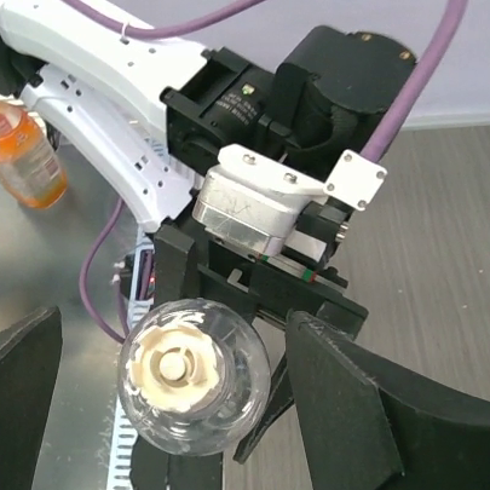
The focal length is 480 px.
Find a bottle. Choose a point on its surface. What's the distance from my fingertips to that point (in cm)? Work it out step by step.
Where the fingertips would meet: pixel (170, 318), depth ≈ 14.9 cm
Bottle: pixel (192, 361), depth ≈ 16.4 cm
Ahead = object depth − fingertip depth = 16.4 − 14.9 = 1.5 cm
Right of the fingertips ≈ 0.7 cm
Down from the fingertips ≈ 1.7 cm
Distance = √(ahead² + right² + down²) = √(1.5² + 0.7² + 1.7²) = 2.4 cm
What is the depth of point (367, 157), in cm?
18.4
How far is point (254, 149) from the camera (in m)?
0.30
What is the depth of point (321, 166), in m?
0.26
